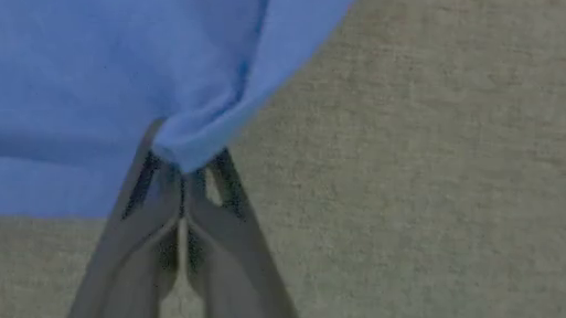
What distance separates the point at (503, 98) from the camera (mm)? ~143 mm
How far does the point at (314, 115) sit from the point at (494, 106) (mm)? ~44 mm
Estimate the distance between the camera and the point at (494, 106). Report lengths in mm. ~143 mm
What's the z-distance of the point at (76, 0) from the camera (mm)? ~119 mm
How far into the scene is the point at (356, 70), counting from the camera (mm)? ~137 mm
